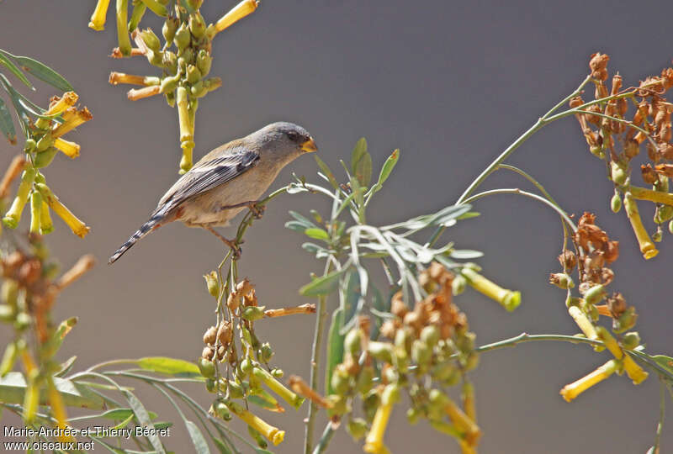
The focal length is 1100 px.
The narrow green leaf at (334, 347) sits 52 cm from the camera.
